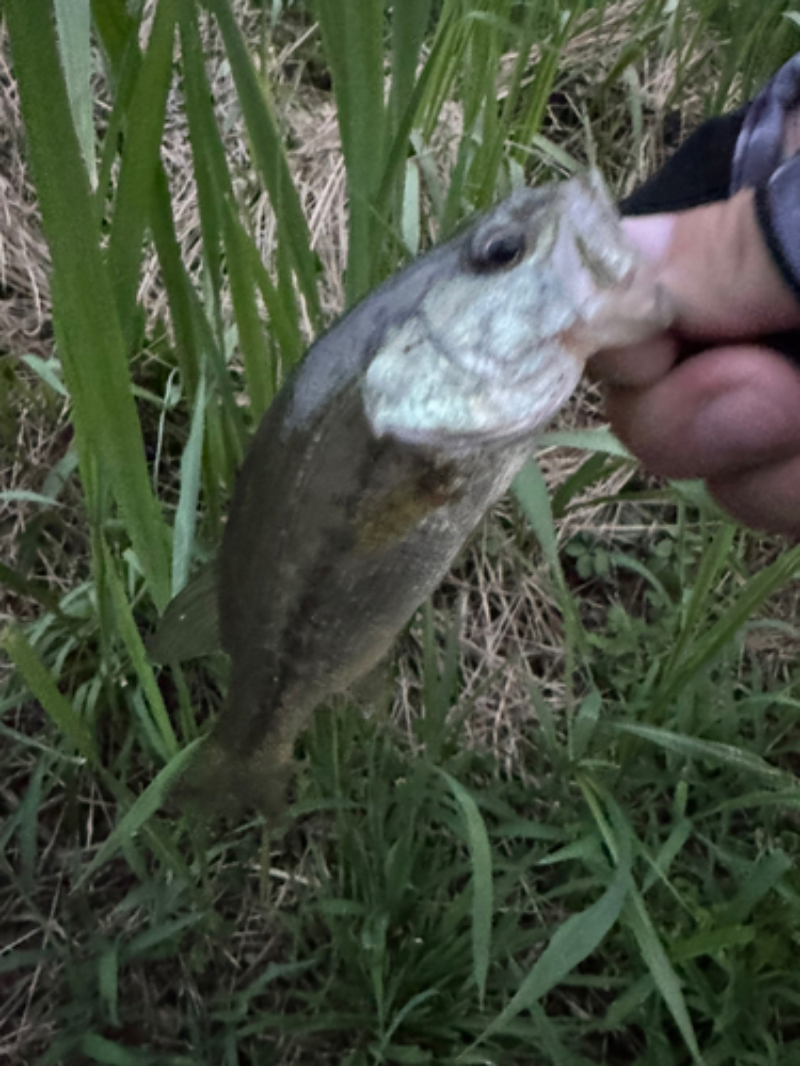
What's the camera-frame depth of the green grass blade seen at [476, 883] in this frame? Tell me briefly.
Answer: It's about 56.5 centimeters away.
